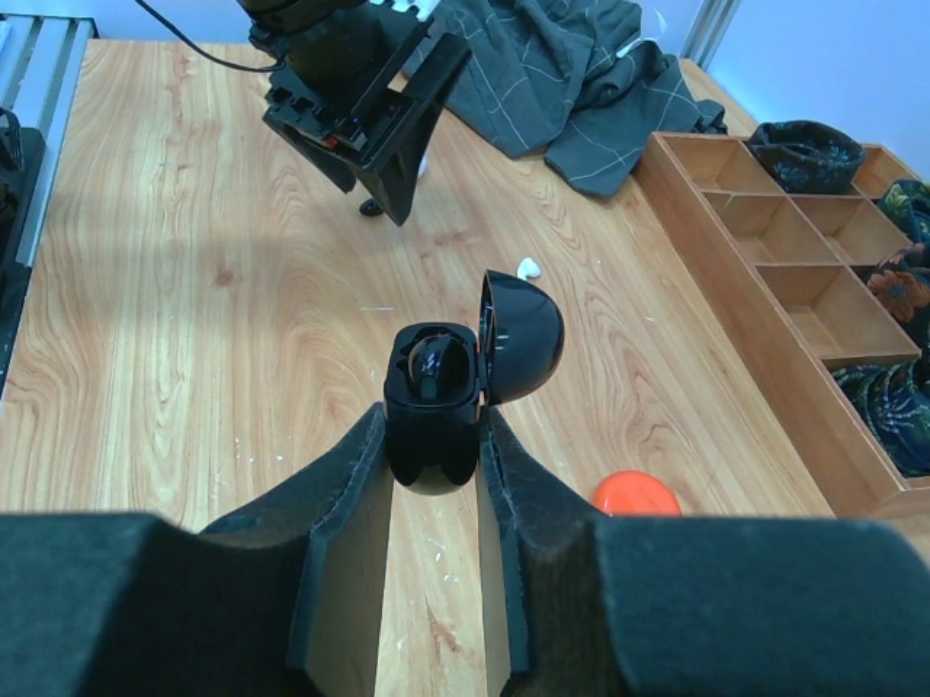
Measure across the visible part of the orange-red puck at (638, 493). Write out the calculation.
True size ≈ 4.3 cm
Edges: (595, 492), (673, 494)
Size in pixels = √((673 - 595)² + (494 - 492)²) = 78 px
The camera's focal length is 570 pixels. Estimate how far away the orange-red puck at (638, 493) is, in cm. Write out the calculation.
Distance = focal length × true size / size in pixels = 570 × 4.3 / 78 = 31.4 cm
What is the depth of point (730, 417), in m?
0.37
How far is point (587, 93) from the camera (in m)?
0.55
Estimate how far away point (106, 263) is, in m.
0.37
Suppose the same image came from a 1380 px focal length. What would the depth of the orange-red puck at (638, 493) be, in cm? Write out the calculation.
Distance = focal length × true size / size in pixels = 1380 × 4.3 / 78 = 76.1 cm
